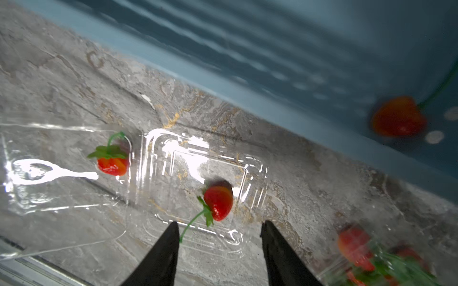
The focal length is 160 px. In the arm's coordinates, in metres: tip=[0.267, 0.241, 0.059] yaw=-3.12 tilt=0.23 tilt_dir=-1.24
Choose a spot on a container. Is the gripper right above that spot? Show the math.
Container: pixel (67, 206)
Going straight down, the gripper lands at: (228, 189)
Offset right in the picture ≈ -0.172 m
Offset up in the picture ≈ -0.034 m
Picture right, in the arm's axes = (cos(yaw), sin(yaw)) = (cos(-3.12), sin(-3.12)) = (-1.000, -0.022)
Picture up, in the arm's axes = (-sin(yaw), cos(yaw)) = (0.022, -1.000)
Move = offset right · picture right + offset up · picture up = -0.172 · (-1.000, -0.022) + (-0.034) · (0.022, -1.000) = (0.171, 0.038) m
New position = tip + move = (0.267, 0.241) + (0.171, 0.038) = (0.438, 0.279) m
Length of the move = √(0.171² + 0.038²) = 0.175 m
Lined up (within 0.02 m)? 0.175 ≥ 0.02, so no
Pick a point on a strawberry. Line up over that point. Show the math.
Strawberry: pixel (112, 157)
Going straight down, the gripper lands at: (228, 189)
Offset right in the picture ≈ -0.097 m
Offset up in the picture ≈ 0.026 m
Picture right, in the arm's axes = (cos(yaw), sin(yaw)) = (cos(-3.12), sin(-3.12)) = (-1.000, -0.022)
Picture up, in the arm's axes = (-sin(yaw), cos(yaw)) = (0.022, -1.000)
Move = offset right · picture right + offset up · picture up = -0.097 · (-1.000, -0.022) + 0.026 · (0.022, -1.000) = (0.098, -0.024) m
New position = tip + move = (0.267, 0.241) + (0.098, -0.024) = (0.365, 0.217) m
Length of the move = √(0.098² + (-0.024)²) = 0.101 m
Lined up to begin with (within 0.02 m)? 0.101 ≥ 0.02, so no
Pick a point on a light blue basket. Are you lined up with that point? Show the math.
Light blue basket: pixel (306, 62)
Going straight down, the gripper lands at: (228, 189)
Offset right in the picture ≈ 0.055 m
Offset up in the picture ≈ 0.096 m
Picture right, in the arm's axes = (cos(yaw), sin(yaw)) = (cos(-3.12), sin(-3.12)) = (-1.000, -0.022)
Picture up, in the arm's axes = (-sin(yaw), cos(yaw)) = (0.022, -1.000)
Move = offset right · picture right + offset up · picture up = 0.055 · (-1.000, -0.022) + 0.096 · (0.022, -1.000) = (-0.053, -0.097) m
New position = tip + move = (0.267, 0.241) + (-0.053, -0.097) = (0.214, 0.144) m
Length of the move = √((-0.053)² + (-0.097)²) = 0.111 m
Lined up (within 0.02 m)? 0.111 ≥ 0.02, so no
